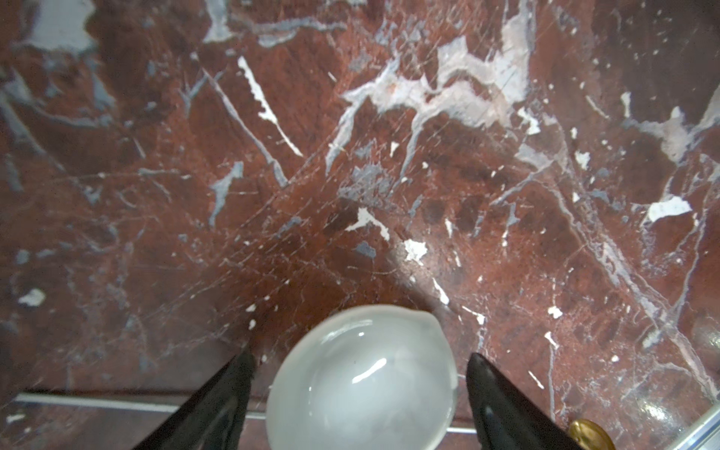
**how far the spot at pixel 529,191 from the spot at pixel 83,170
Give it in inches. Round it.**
about 6 in

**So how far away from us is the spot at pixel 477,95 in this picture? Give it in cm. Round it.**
about 9 cm

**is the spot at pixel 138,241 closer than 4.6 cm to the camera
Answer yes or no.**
no

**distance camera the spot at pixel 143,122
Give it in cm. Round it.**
about 8 cm

